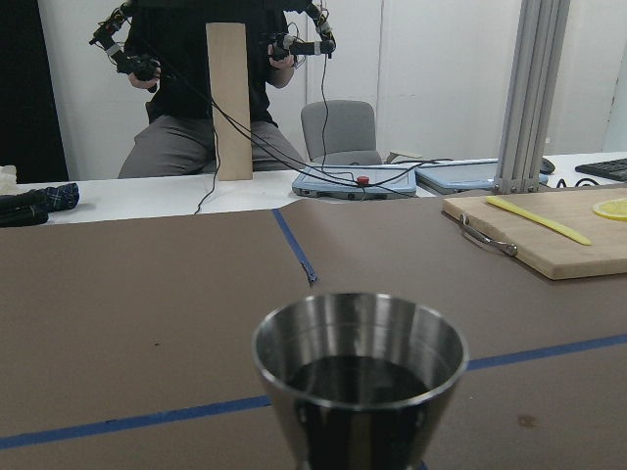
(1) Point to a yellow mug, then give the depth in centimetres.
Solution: I don't see the yellow mug anywhere in the frame.
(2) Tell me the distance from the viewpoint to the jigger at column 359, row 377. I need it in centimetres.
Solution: The jigger at column 359, row 377 sits about 18.5 cm away.
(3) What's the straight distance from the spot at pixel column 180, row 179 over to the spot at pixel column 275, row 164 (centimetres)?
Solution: Just about 32.1 cm.
